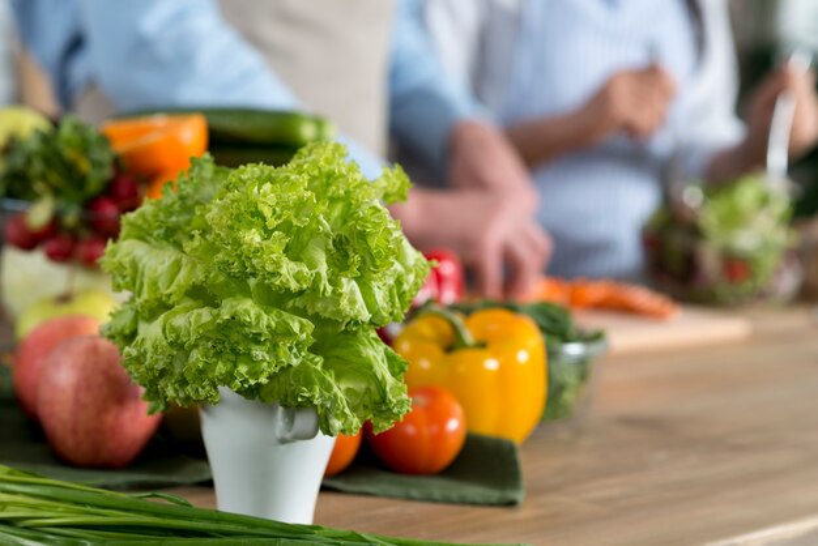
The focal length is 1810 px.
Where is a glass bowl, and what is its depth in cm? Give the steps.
Position in the image: (721, 269)
Opposite edges: (646, 259), (802, 278)
Size in pixels = sqrt((802 - 646)^2 + (278 - 259)^2) = 157 px
Actual size ≈ 18.9 cm
Distance from the camera = focal length * actual size / size in pixels = 1810 * 18.9 / 157 = 217.9 cm
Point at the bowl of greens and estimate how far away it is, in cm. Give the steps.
Position in the image: (561, 355)
Opposite edges: (523, 303), (591, 402)
Size in pixels = sqrt((591 - 523)^2 + (402 - 303)^2) = 120 px
Actual size ≈ 9.1 cm
Distance from the camera = focal length * actual size / size in pixels = 1810 * 9.1 / 120 = 137.3 cm
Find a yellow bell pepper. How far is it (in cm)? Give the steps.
Position in the image: (481, 366)
Opposite edges: (409, 323), (544, 405)
Size in pixels = sqrt((544 - 409)^2 + (405 - 323)^2) = 158 px
Actual size ≈ 11.3 cm
Distance from the camera = focal length * actual size / size in pixels = 1810 * 11.3 / 158 = 129.4 cm
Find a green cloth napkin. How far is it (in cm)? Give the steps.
Position in the image: (448, 486)
Opposite edges: (323, 483), (522, 473)
Size in pixels = sqrt((522 - 323)^2 + (483 - 473)^2) = 199 px
Actual size ≈ 13.4 cm
Distance from the camera = focal length * actual size / size in pixels = 1810 * 13.4 / 199 = 121.9 cm
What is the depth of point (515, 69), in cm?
240.7
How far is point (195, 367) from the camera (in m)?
1.012
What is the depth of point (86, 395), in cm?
118.4
